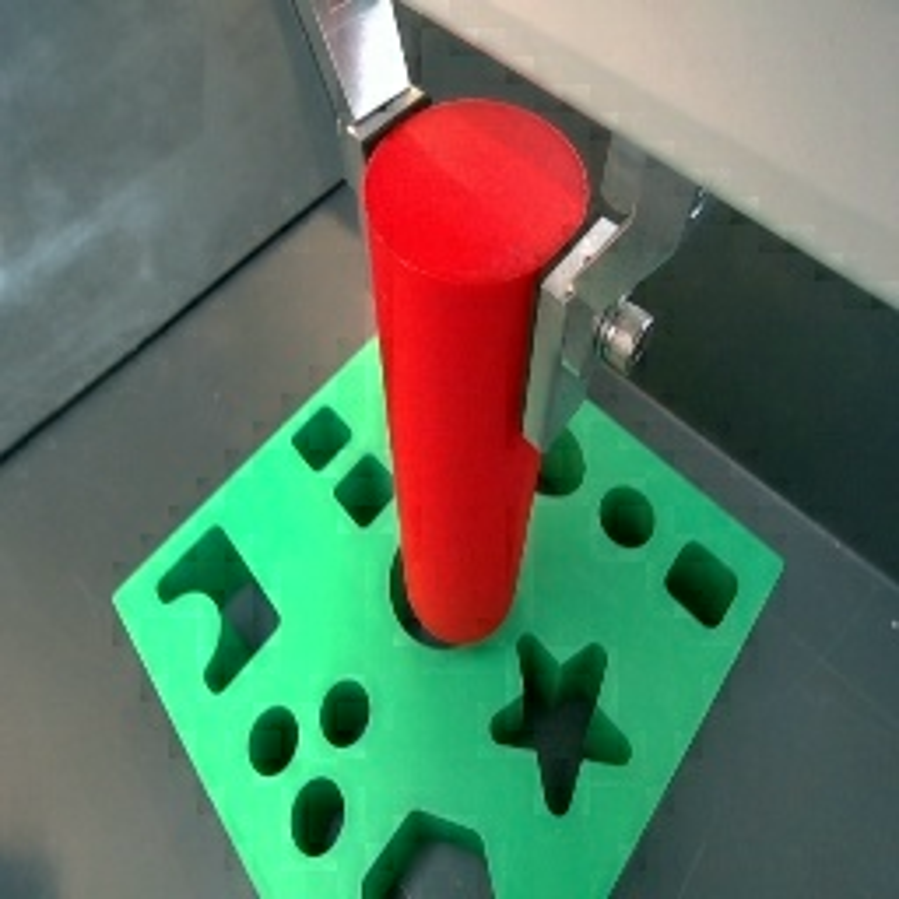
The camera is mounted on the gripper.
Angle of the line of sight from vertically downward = 36 deg
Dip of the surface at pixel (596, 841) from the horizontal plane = 2 deg
